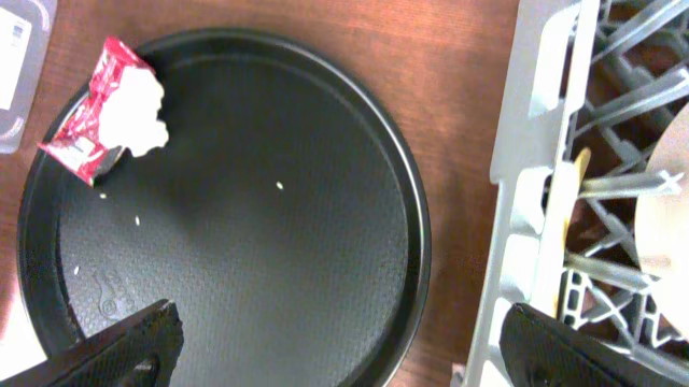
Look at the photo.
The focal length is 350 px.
Which of left or right would make the claim 'the red wrapper isn't on the gripper's ___' the truth, judging by the camera view? Right.
Would cropping away the right half of the photo leave the red wrapper in it? Yes.
